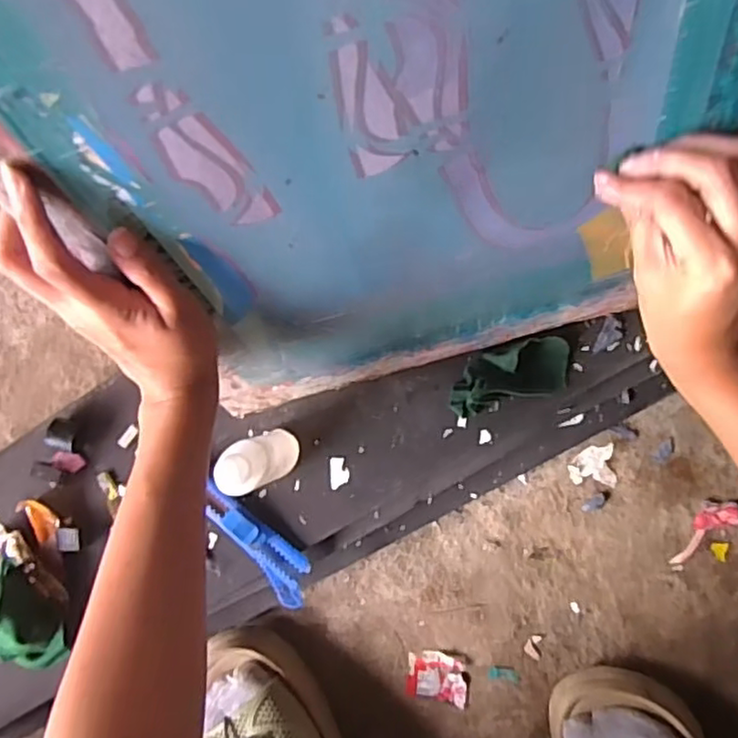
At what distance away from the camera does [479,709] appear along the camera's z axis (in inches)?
20.53

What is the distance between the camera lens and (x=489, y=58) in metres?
0.259

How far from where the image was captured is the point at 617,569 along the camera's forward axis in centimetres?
50.7

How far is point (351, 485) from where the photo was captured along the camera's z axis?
0.477 meters

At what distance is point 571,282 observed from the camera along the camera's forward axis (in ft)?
1.326

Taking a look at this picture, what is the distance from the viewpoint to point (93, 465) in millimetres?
512

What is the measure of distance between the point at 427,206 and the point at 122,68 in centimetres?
15.1

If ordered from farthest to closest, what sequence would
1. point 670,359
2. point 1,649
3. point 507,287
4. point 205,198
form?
point 1,649, point 507,287, point 670,359, point 205,198

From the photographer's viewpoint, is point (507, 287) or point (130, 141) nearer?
point (130, 141)

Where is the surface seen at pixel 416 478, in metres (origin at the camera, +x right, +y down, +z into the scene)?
(0.034, 0.079, 0.473)

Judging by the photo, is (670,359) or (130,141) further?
(670,359)

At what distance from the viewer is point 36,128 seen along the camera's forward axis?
0.811 feet

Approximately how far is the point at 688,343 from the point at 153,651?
0.961ft

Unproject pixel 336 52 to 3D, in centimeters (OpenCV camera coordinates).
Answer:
(-1.2, -11.8, 24.5)

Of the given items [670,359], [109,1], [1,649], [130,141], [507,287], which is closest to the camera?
[109,1]

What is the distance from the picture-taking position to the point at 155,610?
301mm

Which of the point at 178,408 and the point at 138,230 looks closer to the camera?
the point at 138,230

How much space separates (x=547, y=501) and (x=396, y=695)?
0.199 meters

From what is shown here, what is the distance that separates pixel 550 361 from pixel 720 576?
0.220m

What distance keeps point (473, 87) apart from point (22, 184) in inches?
7.33

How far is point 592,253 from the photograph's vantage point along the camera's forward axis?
385 mm

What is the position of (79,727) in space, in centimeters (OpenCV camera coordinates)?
(-11.8, 14.6, 26.7)

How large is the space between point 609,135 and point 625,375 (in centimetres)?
19.8
